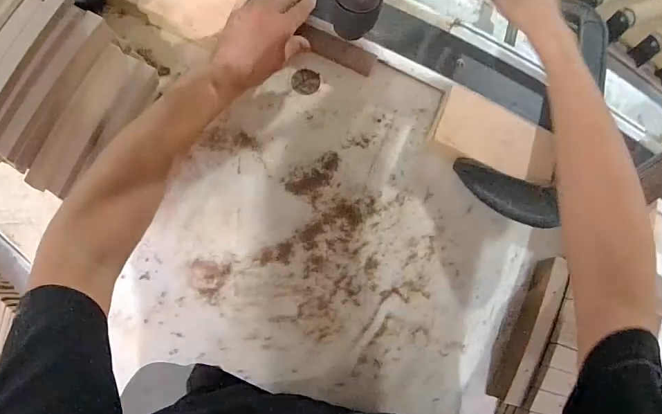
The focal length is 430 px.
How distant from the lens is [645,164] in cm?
47.4

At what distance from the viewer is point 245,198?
1.518 feet

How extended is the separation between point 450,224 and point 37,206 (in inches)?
19.72

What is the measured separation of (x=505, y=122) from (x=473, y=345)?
264mm

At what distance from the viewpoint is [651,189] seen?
47.7cm

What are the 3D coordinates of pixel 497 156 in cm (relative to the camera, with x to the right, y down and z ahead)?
(19.2, -5.3, 46.2)

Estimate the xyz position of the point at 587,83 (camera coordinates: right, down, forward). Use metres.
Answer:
(0.228, -0.100, 0.315)

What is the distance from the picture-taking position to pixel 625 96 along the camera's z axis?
577 mm

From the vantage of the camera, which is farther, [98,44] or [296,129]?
[296,129]

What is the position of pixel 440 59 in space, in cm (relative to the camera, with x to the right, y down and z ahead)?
(13.4, -17.5, 48.1)

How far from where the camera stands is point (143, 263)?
17.28 inches

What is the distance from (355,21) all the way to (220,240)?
27.3 cm

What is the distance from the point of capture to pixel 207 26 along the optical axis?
46.2 centimetres

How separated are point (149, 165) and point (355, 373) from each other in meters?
0.30

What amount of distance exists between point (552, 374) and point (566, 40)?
34.3 centimetres

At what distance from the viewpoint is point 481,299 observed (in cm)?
47.0

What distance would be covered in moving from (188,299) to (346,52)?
34.0 centimetres

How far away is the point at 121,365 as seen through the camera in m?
0.41

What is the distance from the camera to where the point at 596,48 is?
0.46m
